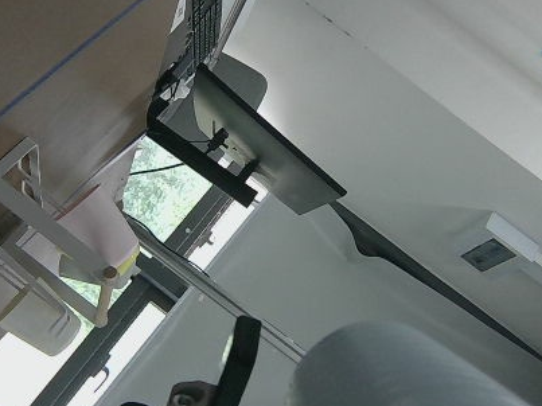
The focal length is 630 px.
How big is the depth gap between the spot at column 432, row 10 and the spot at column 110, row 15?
~1.817 meters.
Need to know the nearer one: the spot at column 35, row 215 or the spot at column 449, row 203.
The spot at column 35, row 215.
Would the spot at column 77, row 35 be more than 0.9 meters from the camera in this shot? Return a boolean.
False
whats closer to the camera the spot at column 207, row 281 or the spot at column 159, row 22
The spot at column 159, row 22.
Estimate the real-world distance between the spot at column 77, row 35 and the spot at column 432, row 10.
~2.118 meters.
